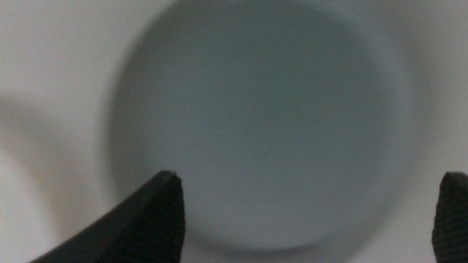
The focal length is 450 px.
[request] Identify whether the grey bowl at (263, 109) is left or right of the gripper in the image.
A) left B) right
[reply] A) left
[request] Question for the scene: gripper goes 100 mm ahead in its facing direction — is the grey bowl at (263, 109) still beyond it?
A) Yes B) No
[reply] A) Yes
